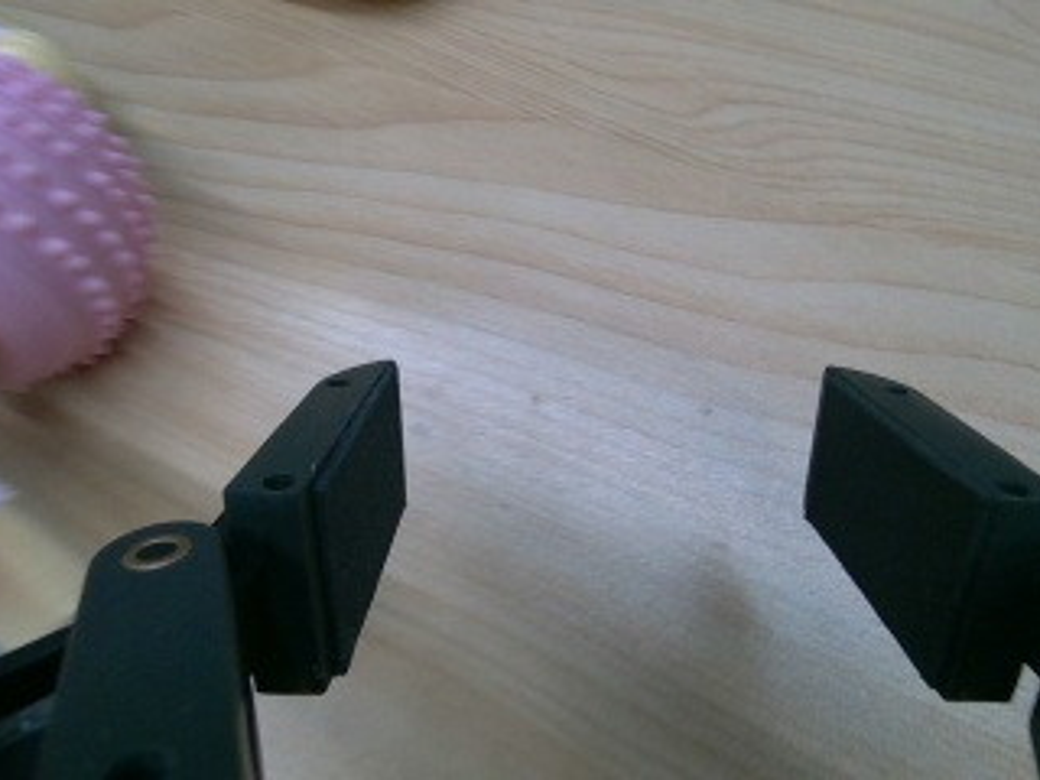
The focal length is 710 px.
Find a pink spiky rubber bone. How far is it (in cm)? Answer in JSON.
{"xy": [4, 203], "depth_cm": 10.4}
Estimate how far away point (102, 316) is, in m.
0.121
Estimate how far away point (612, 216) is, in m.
0.158
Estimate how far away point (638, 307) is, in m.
0.147
